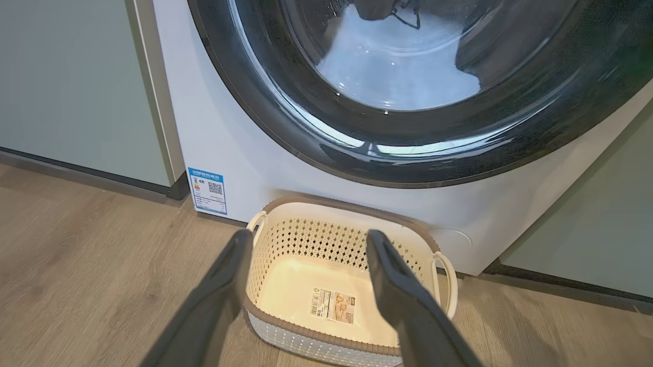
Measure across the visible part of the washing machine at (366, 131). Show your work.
Physical size: about 59.8 cm
Endpoints: (178, 131), (620, 131)
Size in pixels = 620 - 178 = 442 px
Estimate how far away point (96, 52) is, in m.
0.404
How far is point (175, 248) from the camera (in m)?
0.592
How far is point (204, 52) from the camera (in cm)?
37.3
